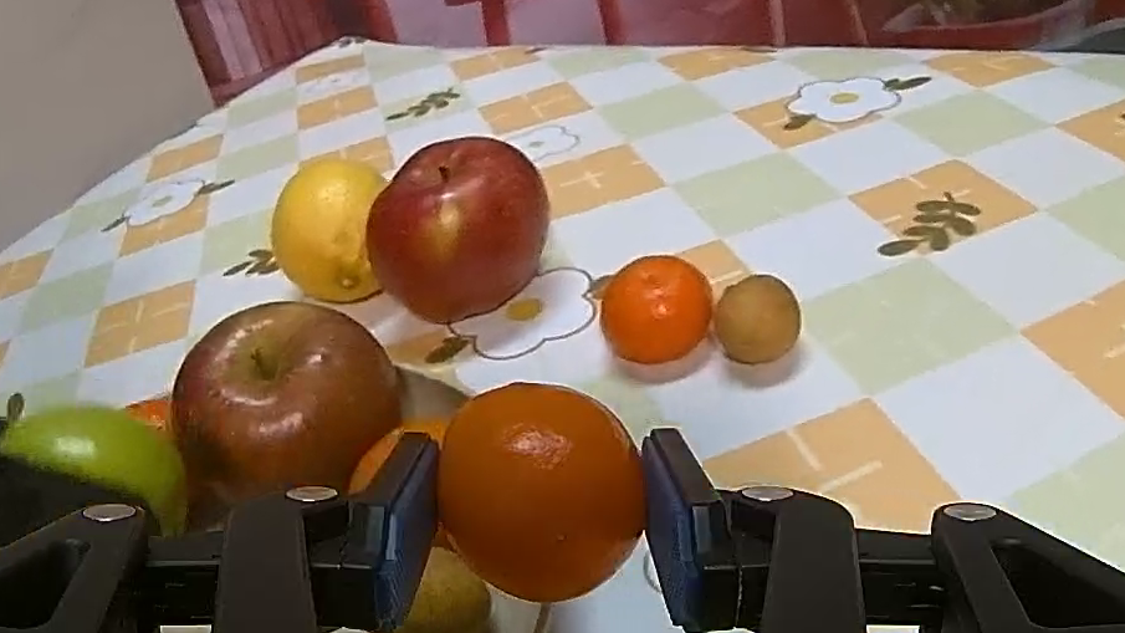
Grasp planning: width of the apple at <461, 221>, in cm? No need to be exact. 7 centimetres
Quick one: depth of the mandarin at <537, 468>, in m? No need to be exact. 0.13 metres
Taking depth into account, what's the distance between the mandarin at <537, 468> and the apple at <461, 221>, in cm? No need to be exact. 19 centimetres
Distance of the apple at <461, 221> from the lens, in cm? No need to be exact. 32 centimetres
